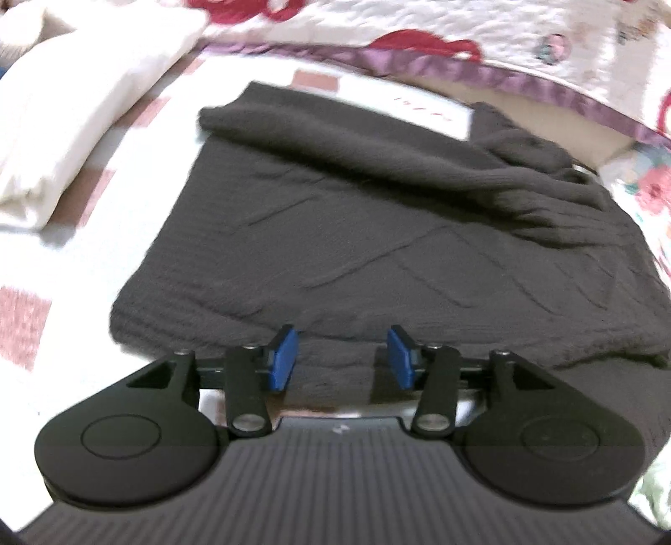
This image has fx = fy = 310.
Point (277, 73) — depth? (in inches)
14.8 in
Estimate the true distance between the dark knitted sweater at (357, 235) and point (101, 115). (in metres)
0.244 m
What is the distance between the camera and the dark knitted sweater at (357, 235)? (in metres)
0.219 m
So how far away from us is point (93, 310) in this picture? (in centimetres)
15.9 cm
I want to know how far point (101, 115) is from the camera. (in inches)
7.5 in
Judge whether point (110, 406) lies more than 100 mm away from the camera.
no
